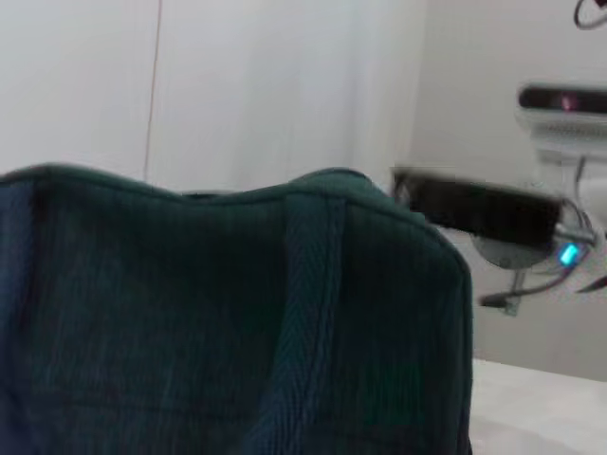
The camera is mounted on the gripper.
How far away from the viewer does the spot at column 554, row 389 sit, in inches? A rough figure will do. Around 28in.
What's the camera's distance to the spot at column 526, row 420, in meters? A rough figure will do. 0.59m or so.
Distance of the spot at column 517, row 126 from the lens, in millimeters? 1584mm from the camera.
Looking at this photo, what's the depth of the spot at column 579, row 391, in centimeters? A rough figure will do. 71cm from the camera.
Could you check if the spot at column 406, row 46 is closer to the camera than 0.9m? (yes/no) No.
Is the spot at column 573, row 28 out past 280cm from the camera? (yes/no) No.
